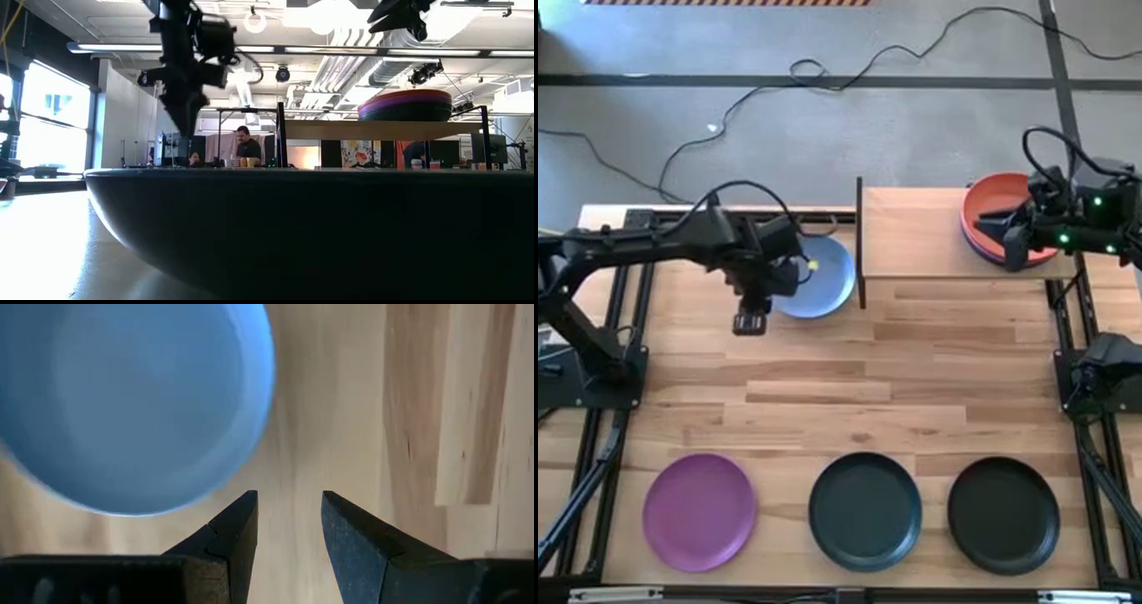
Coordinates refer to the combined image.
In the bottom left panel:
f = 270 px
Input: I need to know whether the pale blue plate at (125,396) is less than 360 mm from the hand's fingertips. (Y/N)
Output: Y.
